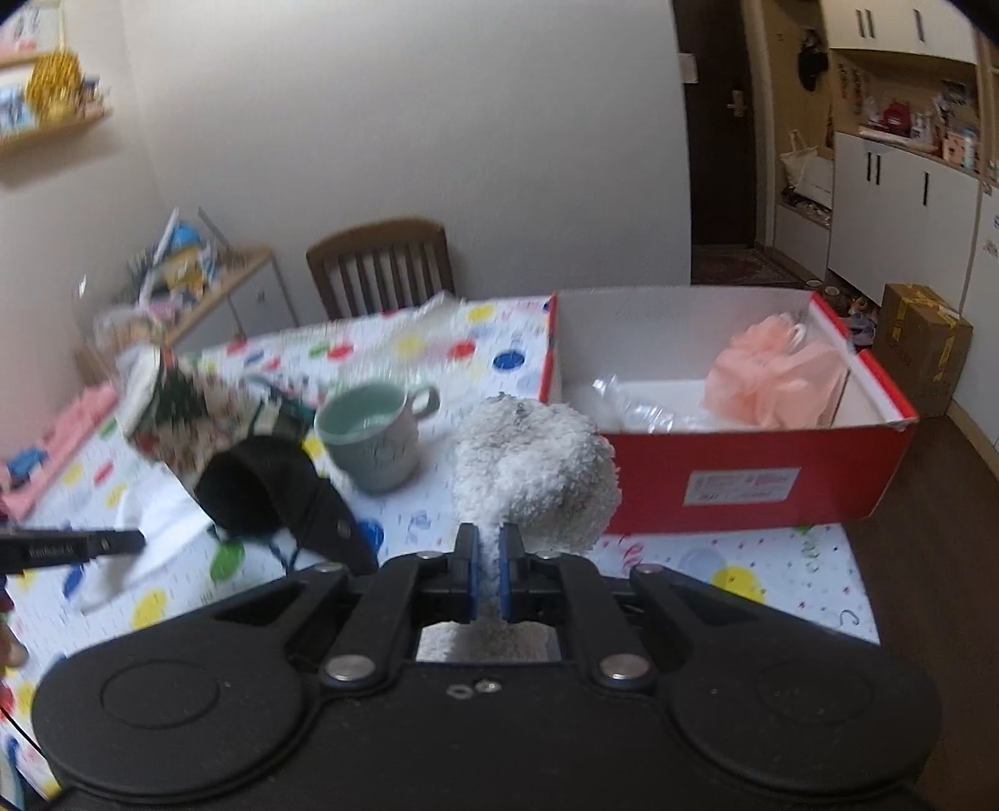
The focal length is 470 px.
the cardboard box at [660, 339] range from camera: 44.3 cm
the grey-green mug physical width: 9.2 cm
